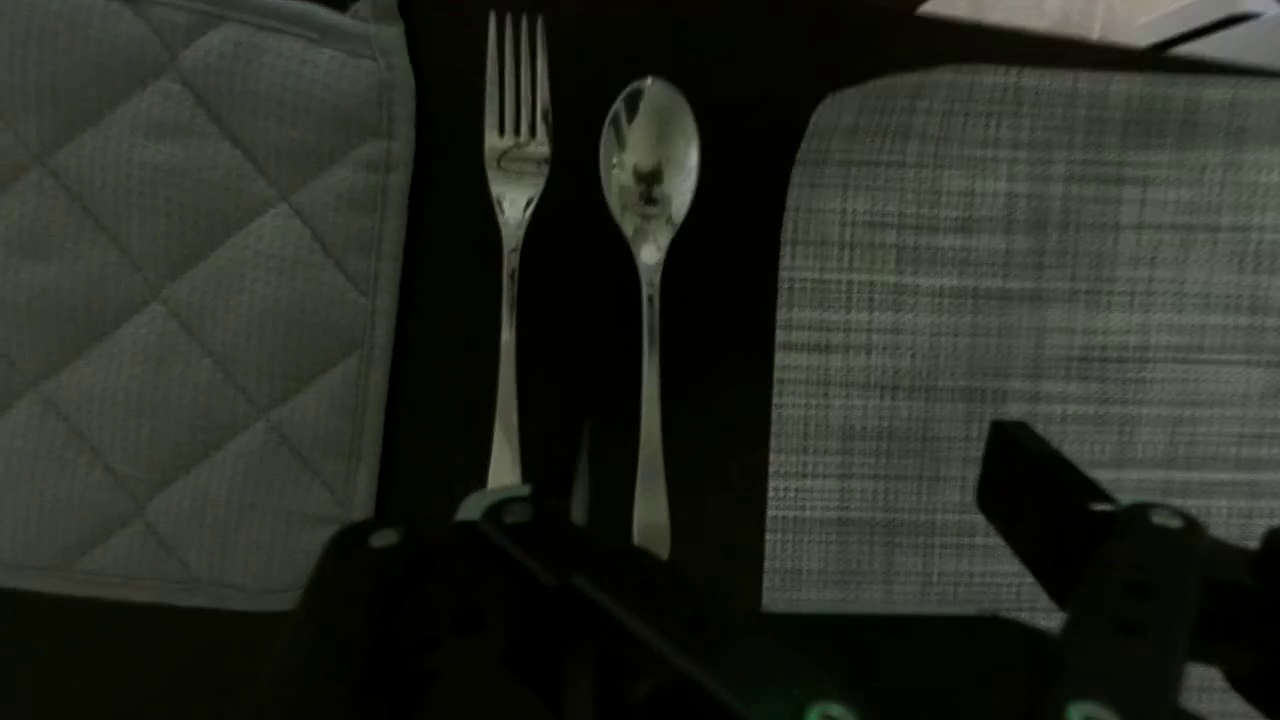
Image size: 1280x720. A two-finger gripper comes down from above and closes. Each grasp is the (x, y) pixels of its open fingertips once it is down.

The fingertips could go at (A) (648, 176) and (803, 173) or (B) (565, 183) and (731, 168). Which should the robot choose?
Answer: B

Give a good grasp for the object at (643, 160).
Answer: [[568, 181], [725, 183]]

